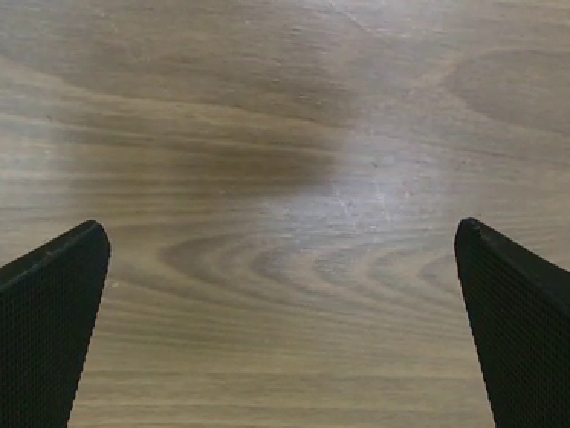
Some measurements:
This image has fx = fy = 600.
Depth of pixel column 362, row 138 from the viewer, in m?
0.193 metres.
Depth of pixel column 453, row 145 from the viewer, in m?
0.200 metres.
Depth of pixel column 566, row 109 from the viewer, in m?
0.202 metres.
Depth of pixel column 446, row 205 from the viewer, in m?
0.207 metres.
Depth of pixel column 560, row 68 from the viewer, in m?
0.196 metres.
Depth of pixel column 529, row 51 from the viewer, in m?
0.192 metres.
